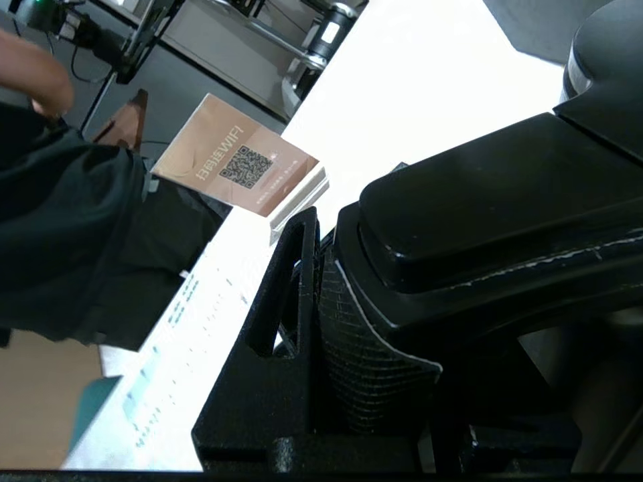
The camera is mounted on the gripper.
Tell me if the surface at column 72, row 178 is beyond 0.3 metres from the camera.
Yes.
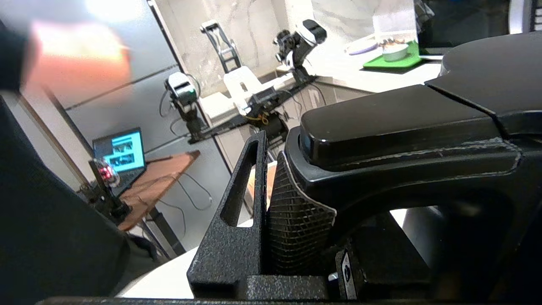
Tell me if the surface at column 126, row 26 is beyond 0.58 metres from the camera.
Yes.
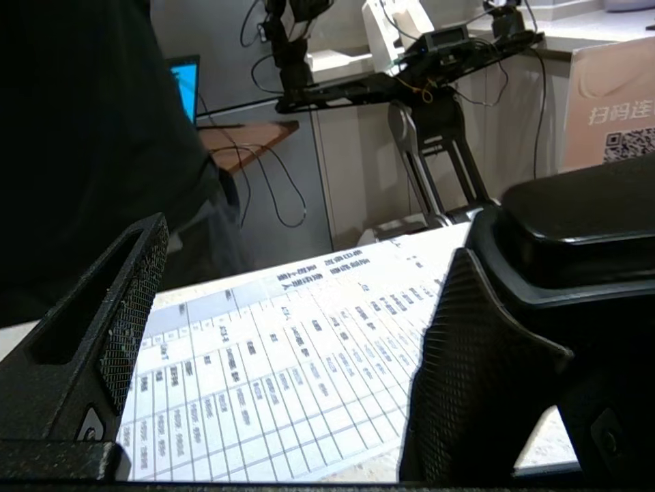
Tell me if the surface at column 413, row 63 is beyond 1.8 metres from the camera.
No.
